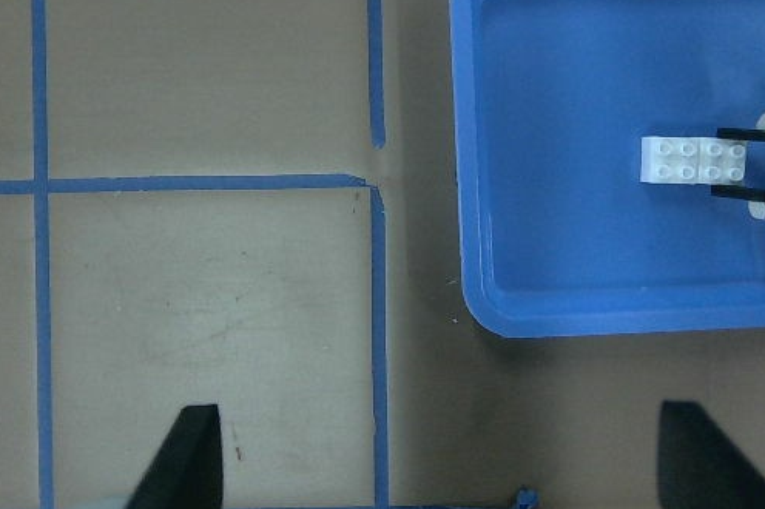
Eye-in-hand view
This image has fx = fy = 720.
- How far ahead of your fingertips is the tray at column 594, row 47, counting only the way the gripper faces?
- 36.5 cm
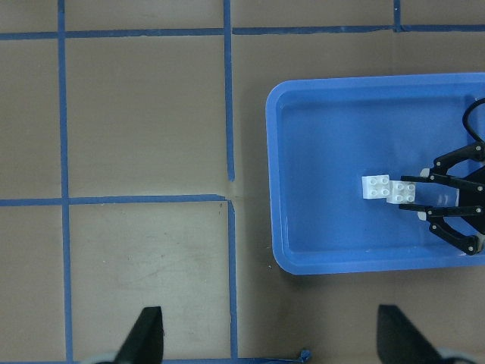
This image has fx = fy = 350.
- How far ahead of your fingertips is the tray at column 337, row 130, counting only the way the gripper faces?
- 36.3 cm
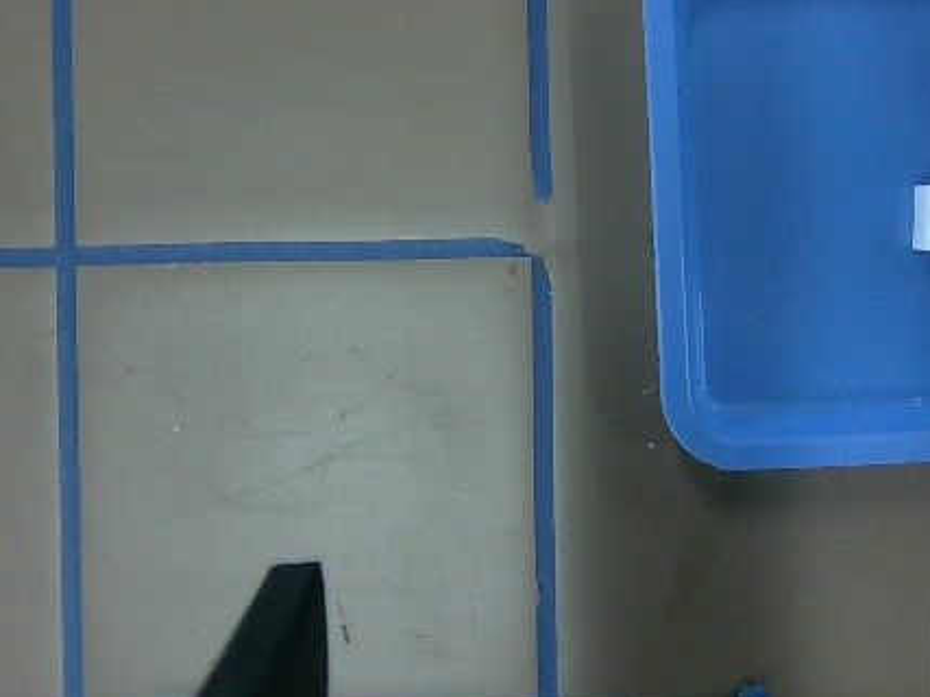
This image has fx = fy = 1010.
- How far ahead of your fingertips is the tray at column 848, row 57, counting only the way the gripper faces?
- 36.5 cm
